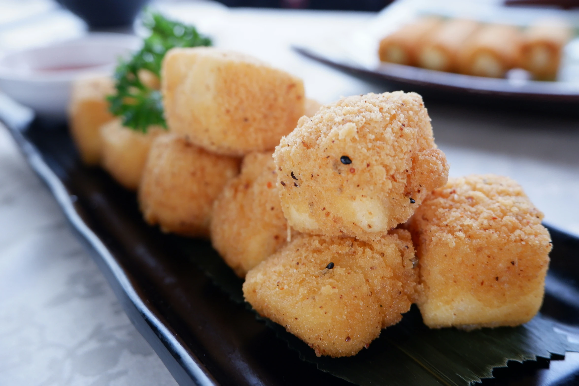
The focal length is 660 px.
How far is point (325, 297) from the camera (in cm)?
16.9
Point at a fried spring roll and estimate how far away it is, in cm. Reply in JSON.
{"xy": [491, 51], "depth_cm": 34.9}
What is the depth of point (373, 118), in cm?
16.8
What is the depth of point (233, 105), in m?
0.200
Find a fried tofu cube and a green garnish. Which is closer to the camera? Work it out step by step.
Fried tofu cube: at (335, 289), depth ≈ 16.9 cm
Green garnish: at (149, 59), depth ≈ 26.2 cm
Depths: 16.9 < 26.2
Closer: fried tofu cube
